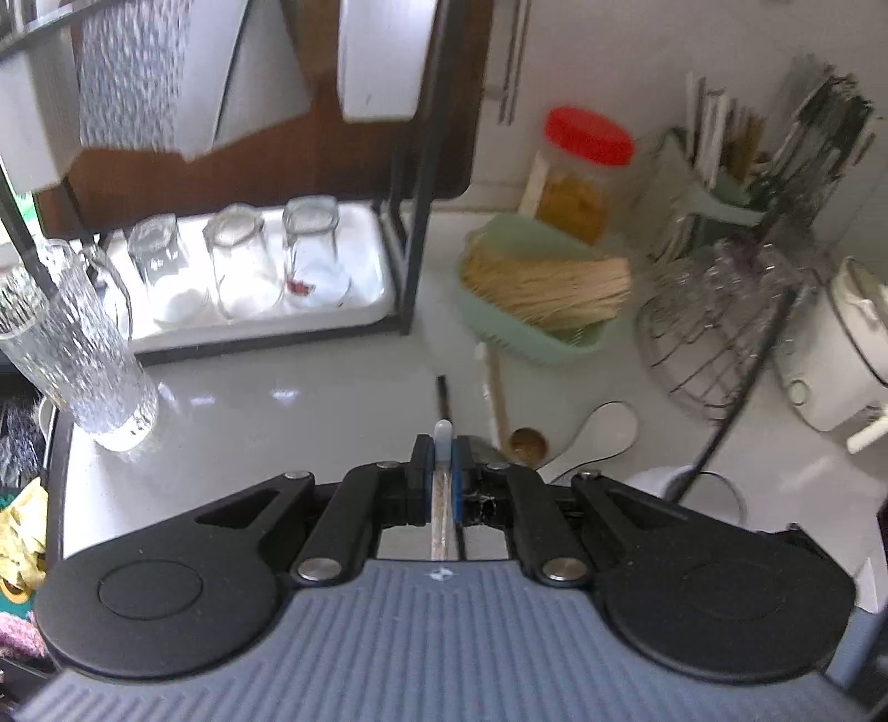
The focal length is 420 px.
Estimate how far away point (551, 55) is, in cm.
32.1
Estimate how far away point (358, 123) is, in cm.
28.5
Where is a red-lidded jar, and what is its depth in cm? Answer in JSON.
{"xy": [582, 172], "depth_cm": 35.0}
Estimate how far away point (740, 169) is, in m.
0.377
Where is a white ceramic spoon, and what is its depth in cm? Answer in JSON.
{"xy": [601, 430], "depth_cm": 34.3}
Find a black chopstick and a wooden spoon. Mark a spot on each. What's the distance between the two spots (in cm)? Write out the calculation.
Black chopstick: at (442, 396), depth ≈ 33.4 cm
Wooden spoon: at (528, 442), depth ≈ 32.6 cm
Offset in the image plane ≈ 7.8 cm
Depth offset = 33.4 − 32.6 = 0.8 cm
Distance = √(offset in the image plane² + depth offset²) = √(7.8² + 0.8²) = 7.8 cm
